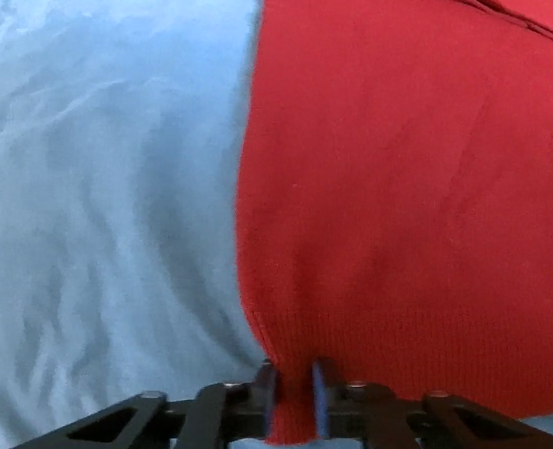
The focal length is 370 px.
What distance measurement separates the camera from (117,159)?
0.171 meters

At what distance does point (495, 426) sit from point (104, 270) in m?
0.160

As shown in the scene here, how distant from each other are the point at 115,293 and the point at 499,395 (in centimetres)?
17.4

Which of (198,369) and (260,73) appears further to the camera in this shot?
(260,73)

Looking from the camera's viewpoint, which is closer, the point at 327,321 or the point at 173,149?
the point at 327,321

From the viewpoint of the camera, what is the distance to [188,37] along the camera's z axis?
207 mm

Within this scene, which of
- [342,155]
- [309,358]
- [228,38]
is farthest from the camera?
[228,38]

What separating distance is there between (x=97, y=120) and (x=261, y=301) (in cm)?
13.4

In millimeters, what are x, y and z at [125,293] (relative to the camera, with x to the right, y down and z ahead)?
(-66, 28, 151)

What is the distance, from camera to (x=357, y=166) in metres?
0.162

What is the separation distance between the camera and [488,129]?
172 mm

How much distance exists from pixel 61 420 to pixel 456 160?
0.738 feet

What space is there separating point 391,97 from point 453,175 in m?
0.052

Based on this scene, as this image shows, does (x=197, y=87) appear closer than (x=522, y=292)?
No

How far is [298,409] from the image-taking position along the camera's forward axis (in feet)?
0.407

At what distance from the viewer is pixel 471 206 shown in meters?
0.155

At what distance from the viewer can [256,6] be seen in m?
0.221

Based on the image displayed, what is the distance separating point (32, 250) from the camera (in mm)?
160

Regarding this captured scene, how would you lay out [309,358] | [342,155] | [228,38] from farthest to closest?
[228,38] → [342,155] → [309,358]

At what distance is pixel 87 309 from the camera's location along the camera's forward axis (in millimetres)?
151

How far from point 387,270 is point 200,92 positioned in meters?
0.130

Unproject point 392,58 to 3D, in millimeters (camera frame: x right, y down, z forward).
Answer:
(64, -98, 192)

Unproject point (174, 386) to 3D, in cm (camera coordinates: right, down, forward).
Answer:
(-4.3, 6.4, 13.6)
